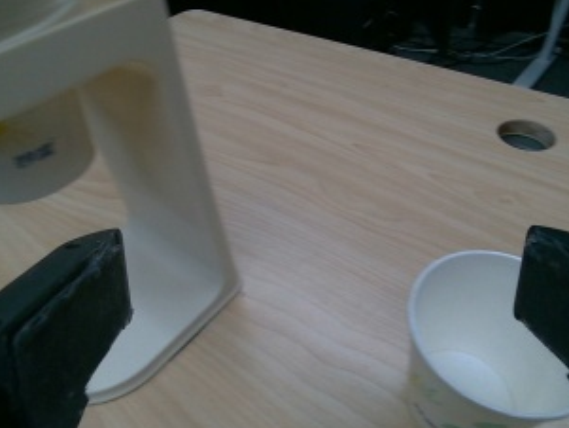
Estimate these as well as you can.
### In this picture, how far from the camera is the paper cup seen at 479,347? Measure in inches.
8.9 inches.

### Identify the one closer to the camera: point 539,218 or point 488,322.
Point 488,322.

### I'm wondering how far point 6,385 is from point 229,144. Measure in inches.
13.9 inches.

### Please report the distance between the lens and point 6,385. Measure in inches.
2.2 inches.

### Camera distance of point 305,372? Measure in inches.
9.3 inches.

